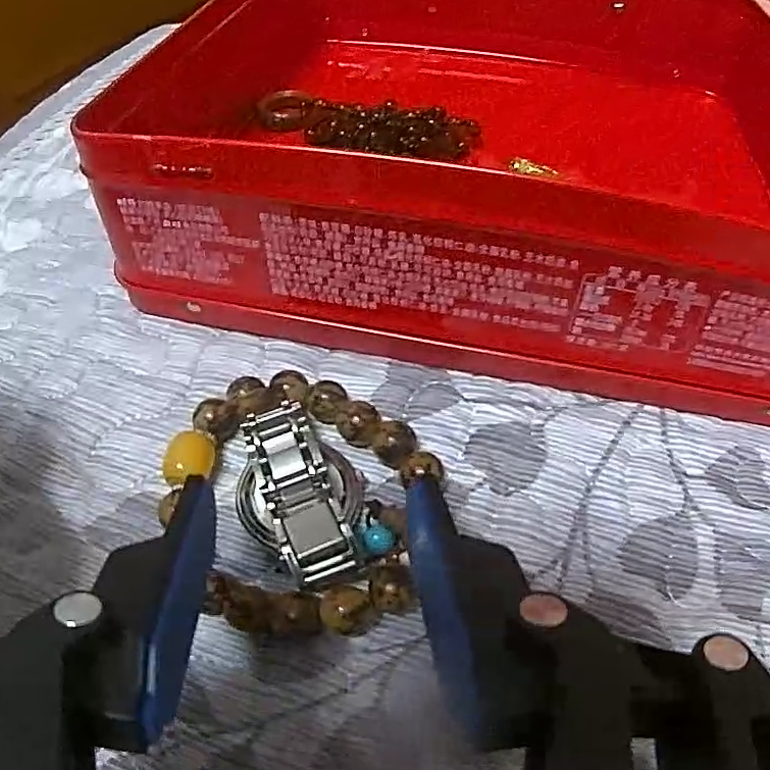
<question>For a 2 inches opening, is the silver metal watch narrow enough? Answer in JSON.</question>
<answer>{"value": true}</answer>
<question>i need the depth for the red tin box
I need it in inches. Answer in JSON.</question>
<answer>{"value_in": 4.6}</answer>
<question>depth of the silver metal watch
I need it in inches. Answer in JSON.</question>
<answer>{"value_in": 5.5}</answer>
